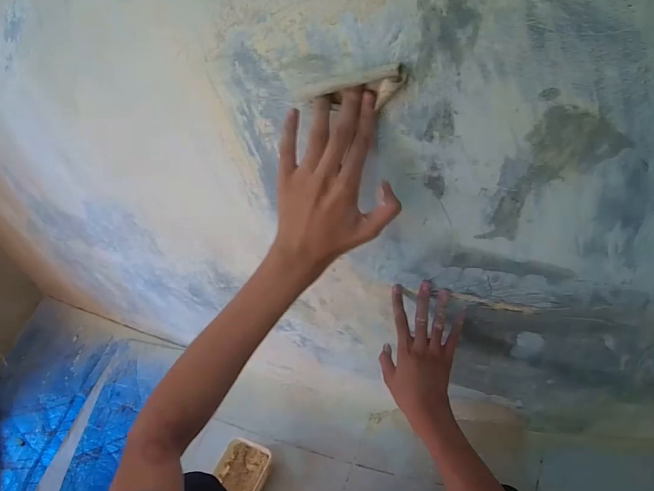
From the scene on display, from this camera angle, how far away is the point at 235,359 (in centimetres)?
32.9

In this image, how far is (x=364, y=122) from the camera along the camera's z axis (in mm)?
312

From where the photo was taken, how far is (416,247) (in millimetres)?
419

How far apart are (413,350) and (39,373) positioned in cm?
156.0

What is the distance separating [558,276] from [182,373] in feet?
1.34

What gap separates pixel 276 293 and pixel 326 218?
83mm

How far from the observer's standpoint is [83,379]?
107.2 centimetres

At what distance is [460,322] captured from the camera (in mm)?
460

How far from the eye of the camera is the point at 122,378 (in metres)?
1.02

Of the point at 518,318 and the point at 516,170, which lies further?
the point at 518,318

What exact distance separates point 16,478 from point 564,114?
1.73 meters

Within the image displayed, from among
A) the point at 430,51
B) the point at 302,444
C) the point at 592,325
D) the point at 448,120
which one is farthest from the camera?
the point at 302,444

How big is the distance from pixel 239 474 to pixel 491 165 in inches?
31.08

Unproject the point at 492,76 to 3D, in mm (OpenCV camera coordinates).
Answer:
(134, -135, 251)

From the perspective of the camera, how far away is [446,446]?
0.36 meters

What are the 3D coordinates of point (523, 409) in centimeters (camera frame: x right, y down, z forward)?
(37.6, 29.1, 57.0)

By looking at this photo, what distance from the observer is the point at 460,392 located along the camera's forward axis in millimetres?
599

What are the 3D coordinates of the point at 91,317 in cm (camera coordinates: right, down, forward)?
(-100.3, 29.6, 133.0)

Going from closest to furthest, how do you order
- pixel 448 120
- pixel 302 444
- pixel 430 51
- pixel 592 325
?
pixel 430 51, pixel 448 120, pixel 592 325, pixel 302 444

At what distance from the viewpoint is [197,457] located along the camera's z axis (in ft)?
2.59

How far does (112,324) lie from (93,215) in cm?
74.9

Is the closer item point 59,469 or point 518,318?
point 518,318

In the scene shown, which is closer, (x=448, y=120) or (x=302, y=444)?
(x=448, y=120)
